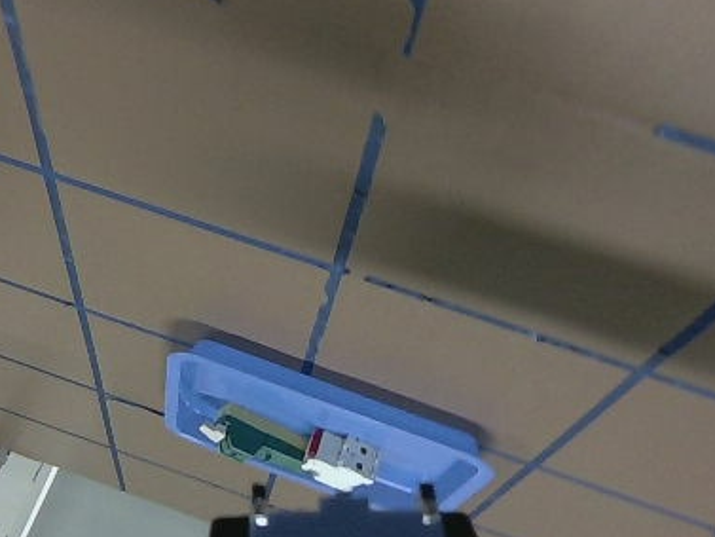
A string stretched from the surface at (708, 511) to the surface at (310, 374) would measure 39.4cm.
The estimated depth of the surface at (310, 374) from the camera is 85.3cm.
The estimated depth of the surface at (310, 241) from the camera is 65.4cm.
The z-distance from the camera to the surface at (592, 196) is 52.9cm.
For the surface at (708, 511) versus the surface at (420, 350), closer to the camera is the surface at (420, 350).
The distance between the camera and the surface at (516, 234) comes out to 57.8cm.
